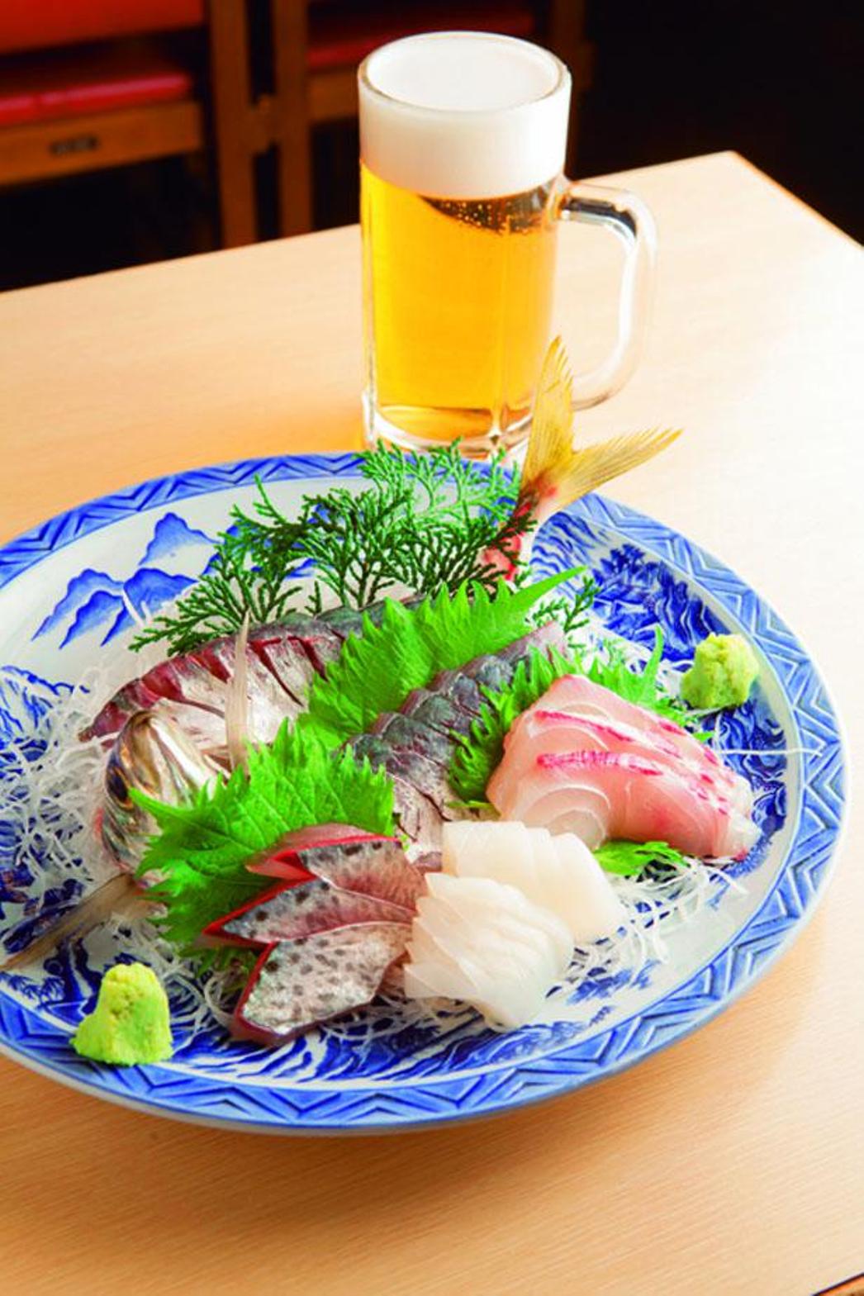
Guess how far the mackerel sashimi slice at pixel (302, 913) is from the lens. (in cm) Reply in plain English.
It's roughly 62 centimeters from the lens.
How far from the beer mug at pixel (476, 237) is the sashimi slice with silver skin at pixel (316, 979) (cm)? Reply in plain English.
I'd say 31 centimeters.
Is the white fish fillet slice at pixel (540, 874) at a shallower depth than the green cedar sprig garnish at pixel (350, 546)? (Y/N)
Y
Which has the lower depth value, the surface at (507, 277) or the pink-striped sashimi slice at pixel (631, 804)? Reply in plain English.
The pink-striped sashimi slice at pixel (631, 804).
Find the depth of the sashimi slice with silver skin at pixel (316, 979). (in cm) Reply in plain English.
About 62 centimeters.
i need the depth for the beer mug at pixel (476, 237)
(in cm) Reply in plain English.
Close to 82 centimeters.
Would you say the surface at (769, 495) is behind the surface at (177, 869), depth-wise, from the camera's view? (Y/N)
Y
